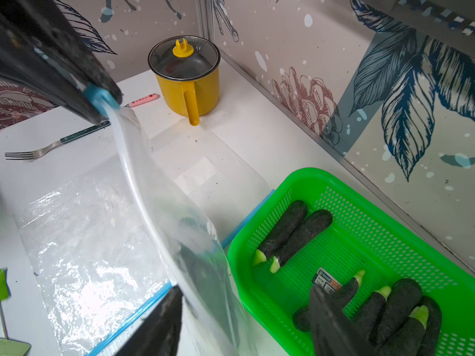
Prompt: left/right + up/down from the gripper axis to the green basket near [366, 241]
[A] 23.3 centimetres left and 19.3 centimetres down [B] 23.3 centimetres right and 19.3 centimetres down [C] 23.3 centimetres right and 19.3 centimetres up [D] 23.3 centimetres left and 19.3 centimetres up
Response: B

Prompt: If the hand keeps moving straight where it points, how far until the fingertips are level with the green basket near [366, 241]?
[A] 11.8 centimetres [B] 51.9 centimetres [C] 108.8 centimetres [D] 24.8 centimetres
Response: D

